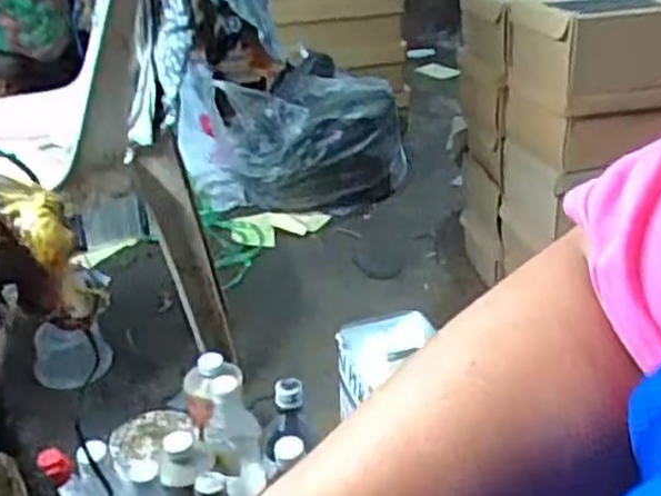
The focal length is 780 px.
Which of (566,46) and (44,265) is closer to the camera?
(44,265)

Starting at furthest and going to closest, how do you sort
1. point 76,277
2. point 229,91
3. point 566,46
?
point 229,91
point 566,46
point 76,277

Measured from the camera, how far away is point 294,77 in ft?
5.499

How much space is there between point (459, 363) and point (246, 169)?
1332mm

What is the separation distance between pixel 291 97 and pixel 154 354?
0.625 meters

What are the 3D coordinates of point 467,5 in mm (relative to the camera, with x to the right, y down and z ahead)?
(208, -370, 1193)

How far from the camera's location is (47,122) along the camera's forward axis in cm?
110.7

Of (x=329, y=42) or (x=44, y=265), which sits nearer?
(x=44, y=265)

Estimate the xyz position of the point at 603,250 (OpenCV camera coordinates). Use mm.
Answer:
(95, 1, 272)

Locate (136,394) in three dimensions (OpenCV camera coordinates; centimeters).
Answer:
(-29.2, 22.0, 117.8)

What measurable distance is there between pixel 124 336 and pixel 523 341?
3.428ft

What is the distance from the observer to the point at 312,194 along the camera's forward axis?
64.12 inches

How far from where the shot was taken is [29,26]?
1.626 m

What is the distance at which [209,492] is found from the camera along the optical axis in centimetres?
74.5

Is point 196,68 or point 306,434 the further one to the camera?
point 196,68

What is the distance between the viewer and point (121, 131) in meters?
0.907

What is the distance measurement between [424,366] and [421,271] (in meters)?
1.172

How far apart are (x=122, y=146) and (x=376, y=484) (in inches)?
28.66

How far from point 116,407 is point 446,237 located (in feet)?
2.339

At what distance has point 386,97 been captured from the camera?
5.630 ft

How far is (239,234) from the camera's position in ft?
5.184

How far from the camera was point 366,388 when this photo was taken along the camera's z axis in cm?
83.1

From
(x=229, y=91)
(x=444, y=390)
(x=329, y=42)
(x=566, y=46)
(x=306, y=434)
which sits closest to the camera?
(x=444, y=390)
